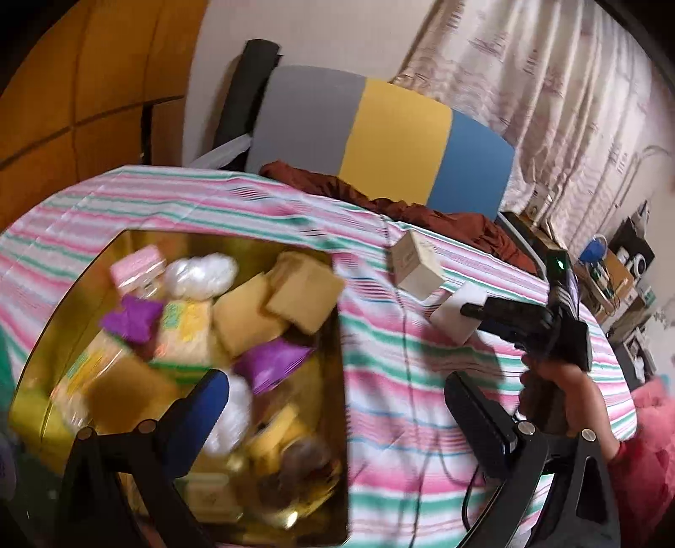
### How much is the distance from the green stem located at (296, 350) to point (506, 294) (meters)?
not in frame

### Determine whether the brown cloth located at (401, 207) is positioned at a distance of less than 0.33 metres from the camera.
no

